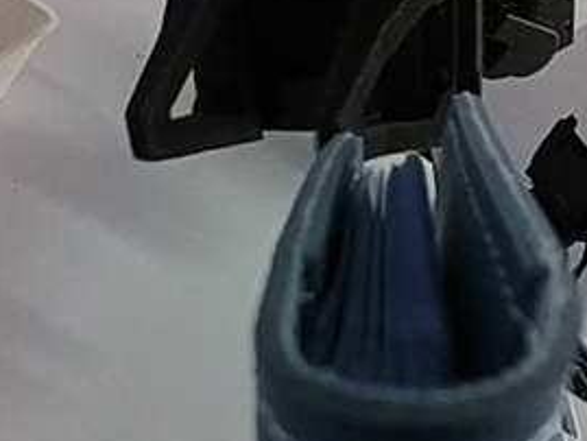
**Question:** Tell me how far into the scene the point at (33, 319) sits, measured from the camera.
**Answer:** Roughly 33.1 centimeters.

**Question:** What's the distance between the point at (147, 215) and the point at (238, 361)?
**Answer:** About 10.4 centimeters, straight-line.

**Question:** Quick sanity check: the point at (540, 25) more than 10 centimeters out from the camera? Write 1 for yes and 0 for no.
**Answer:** 1

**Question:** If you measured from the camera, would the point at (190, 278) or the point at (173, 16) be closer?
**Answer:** The point at (173, 16) is in front.

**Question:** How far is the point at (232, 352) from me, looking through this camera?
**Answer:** That's 39.4 centimeters.

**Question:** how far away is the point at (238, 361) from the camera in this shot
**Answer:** It's roughly 39.4 centimeters from the lens.

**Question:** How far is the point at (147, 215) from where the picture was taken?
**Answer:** About 43.3 centimeters from the camera.

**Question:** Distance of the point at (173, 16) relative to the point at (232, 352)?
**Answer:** I get 22.2 centimeters.

